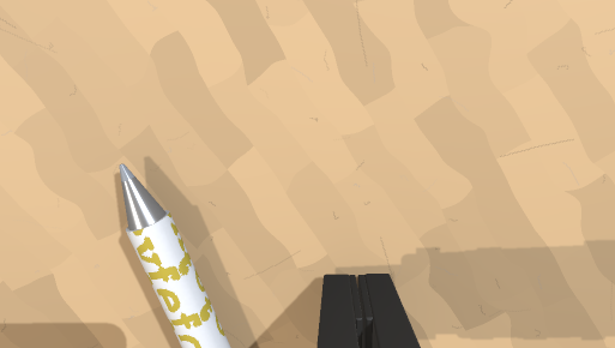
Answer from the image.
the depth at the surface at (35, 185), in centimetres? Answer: It's roughly 13.7 cm from the lens.
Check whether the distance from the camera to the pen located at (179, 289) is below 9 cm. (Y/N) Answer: N
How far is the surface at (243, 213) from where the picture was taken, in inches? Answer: Roughly 5.4 in.
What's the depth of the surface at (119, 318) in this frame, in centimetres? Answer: Its depth is about 14.7 cm.
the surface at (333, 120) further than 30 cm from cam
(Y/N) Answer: N
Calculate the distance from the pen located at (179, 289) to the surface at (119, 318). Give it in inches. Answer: It's about 1.0 in.
